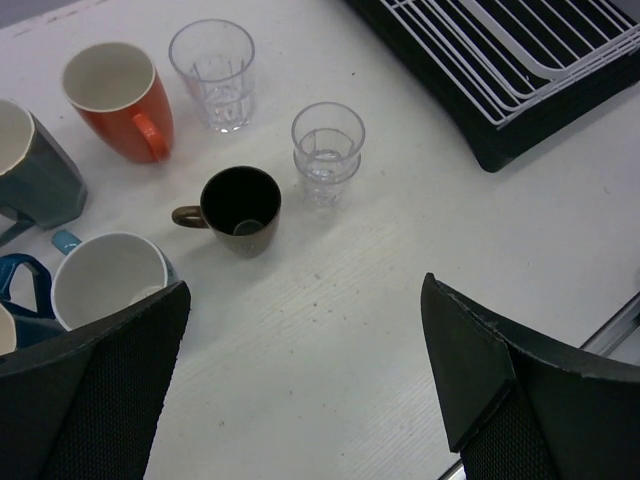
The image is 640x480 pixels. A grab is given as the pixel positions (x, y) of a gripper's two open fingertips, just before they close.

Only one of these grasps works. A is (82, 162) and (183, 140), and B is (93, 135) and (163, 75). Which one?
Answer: B

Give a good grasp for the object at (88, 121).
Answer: [[91, 134], [161, 74]]

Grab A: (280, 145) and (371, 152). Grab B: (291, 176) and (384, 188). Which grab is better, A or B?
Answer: A

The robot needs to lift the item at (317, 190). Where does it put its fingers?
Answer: [[280, 144], [371, 156]]

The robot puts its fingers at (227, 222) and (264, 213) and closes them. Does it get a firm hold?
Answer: No

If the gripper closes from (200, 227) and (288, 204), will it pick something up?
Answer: Yes

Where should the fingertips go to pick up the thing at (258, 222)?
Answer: [[197, 230], [292, 205]]

